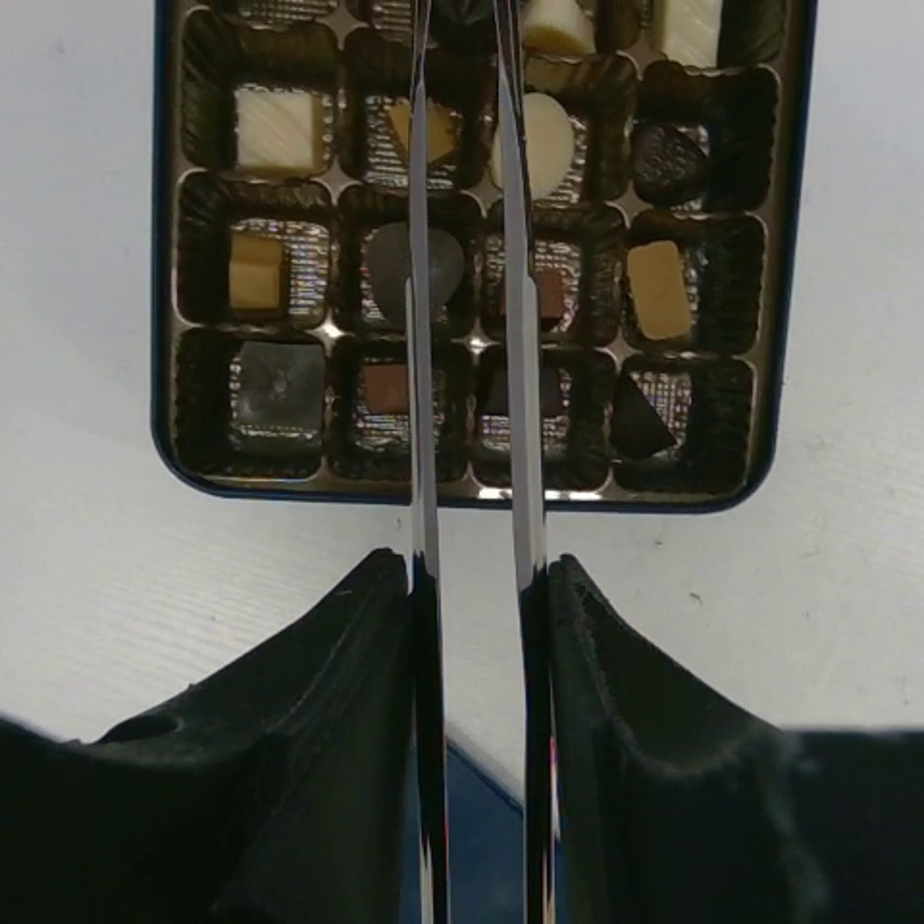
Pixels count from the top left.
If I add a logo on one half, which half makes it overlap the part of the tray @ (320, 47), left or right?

left

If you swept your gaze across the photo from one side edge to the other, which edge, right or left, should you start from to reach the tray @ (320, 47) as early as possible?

left

